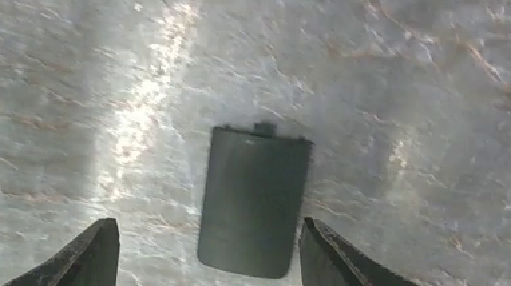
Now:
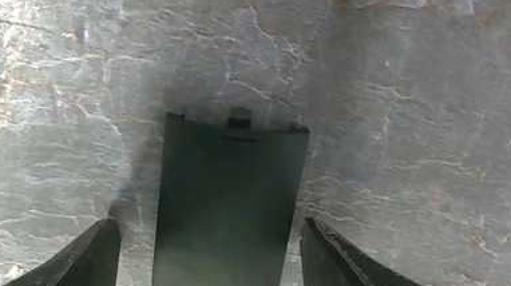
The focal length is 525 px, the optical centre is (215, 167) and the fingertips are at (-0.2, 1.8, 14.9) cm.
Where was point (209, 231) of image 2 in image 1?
[239, 214]
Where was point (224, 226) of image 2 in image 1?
[249, 211]
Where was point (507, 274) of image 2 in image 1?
[484, 275]
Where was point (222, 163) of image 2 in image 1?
[247, 162]
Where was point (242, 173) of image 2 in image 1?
[261, 169]
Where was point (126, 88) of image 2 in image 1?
[188, 109]
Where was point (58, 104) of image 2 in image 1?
[144, 118]
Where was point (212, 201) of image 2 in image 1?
[239, 189]
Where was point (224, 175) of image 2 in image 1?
[248, 171]
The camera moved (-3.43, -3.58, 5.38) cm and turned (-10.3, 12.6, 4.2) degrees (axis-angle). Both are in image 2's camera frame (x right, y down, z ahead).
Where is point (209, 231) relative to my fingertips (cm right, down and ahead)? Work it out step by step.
Match in image 1: (239, 214)
Lens distortion: small
With the camera's turn undone = (239, 214) rotated by (10.3, -12.6, -4.2) degrees = (122, 121)
Disparity in y = 121 - 231 = -110 px
Pixels from centre = 121 - 167 = -46 px
Depth = (focal length * move down - pixels from centre * move ahead) / disparity = (525 * (-3.58) - (-46) * 5.38) / (-110) = (-1879.5 - (-247.48)) / (-110) = -1632.02 / (-110) = 14.8 cm
Right of the camera = (x - centre x) * depth / focal length = (209 - 215) * 14.8 / 525 = -0.2 cm
Down from the camera = (y - centre y) * depth / focal length = (231 - 167) * 14.8 / 525 = 1.8 cm
Offset = (right, down, depth) - fingertips = (-0.2, 1.8, 14.8) - (-0.2, 1.8, 14.9) = (0.0, 0.0, -0.1) cm
Would closing now pinch that exact spot? yes
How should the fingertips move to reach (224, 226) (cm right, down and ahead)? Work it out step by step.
Match in image 1: (249, 211)
Lens distortion: small
With the camera's turn undone = (249, 211) rotated by (10.3, -12.6, -4.2) degrees = (132, 118)
Disparity in y = 118 - 226 = -108 px
Pixels from centre = 118 - 167 = -49 px
Depth = (focal length * move down - pixels from centre * move ahead) / disparity = (525 * (-3.58) - (-49) * 5.38) / (-108) = (-1879.5 - (-263.62)) / (-108) = -1615.88 / (-108) = 15.0 cm
Right of the camera = (x - centre x) * depth / focal length = (224 - 215) * 15.0 / 525 = 0.3 cm
Down from the camera = (y - centre y) * depth / focal length = (226 - 167) * 15.0 / 525 = 1.7 cm
Offset = (right, down, depth) - fingertips = (0.3, 1.7, 15.0) - (-0.2, 1.8, 14.9) = (0.5, -0.1, 0.1) cm
Would closing now pinch that exact spot? yes
